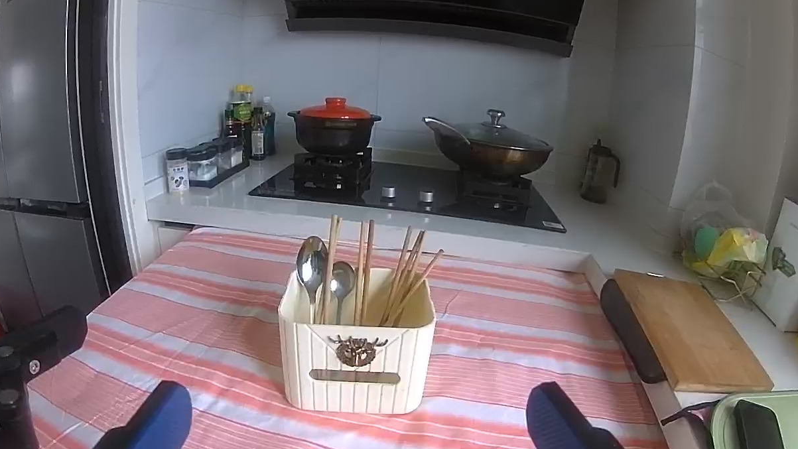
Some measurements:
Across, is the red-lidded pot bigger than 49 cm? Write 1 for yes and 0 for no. 0
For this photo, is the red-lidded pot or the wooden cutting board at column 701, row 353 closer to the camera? The wooden cutting board.
